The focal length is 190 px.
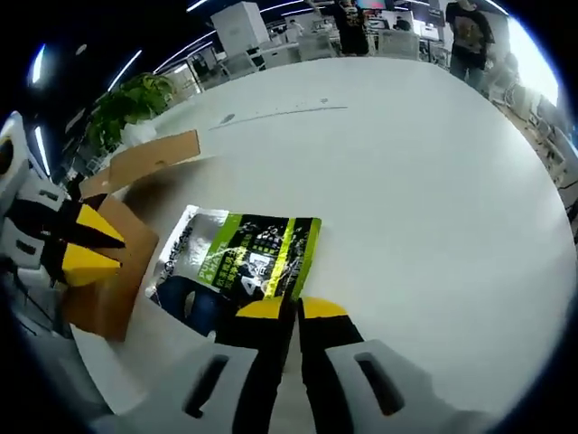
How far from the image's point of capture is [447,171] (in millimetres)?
146

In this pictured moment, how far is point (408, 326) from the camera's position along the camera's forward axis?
8.9cm

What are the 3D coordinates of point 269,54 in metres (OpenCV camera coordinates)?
(-0.295, -2.341, 2.056)

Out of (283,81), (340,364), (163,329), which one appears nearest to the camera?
(340,364)

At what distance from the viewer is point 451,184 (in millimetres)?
137

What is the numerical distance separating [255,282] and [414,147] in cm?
21.8

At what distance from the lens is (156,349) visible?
112mm

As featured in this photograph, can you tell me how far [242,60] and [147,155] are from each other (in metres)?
2.842

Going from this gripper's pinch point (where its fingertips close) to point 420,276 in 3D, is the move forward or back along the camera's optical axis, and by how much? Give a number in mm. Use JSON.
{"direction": "back", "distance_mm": 22}

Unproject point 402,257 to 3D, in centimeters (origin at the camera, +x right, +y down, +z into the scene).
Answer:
(8.2, 3.1, 11.8)

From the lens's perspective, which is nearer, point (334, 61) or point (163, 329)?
point (163, 329)

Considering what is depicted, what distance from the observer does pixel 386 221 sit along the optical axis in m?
0.139

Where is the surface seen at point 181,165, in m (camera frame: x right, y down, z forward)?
(-0.194, -0.087, 0.296)

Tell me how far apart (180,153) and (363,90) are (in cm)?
34.8

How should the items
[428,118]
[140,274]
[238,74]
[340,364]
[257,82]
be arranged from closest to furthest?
[340,364], [140,274], [428,118], [257,82], [238,74]

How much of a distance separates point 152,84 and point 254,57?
252.2cm

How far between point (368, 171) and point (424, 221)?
0.245ft

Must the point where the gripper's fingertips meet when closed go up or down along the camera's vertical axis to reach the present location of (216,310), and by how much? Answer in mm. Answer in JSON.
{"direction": "down", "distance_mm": 20}

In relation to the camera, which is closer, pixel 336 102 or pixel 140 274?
pixel 140 274

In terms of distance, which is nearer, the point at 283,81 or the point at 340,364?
the point at 340,364

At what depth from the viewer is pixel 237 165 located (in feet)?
0.781

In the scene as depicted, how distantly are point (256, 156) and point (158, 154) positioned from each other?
0.422ft

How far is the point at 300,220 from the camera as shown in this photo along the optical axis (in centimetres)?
15.4

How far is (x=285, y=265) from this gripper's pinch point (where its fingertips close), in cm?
2.4

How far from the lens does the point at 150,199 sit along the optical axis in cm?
26.5

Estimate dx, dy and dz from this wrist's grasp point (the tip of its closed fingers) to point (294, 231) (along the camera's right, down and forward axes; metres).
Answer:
(-0.007, -0.042, 0.023)

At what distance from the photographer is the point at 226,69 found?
2.118 m
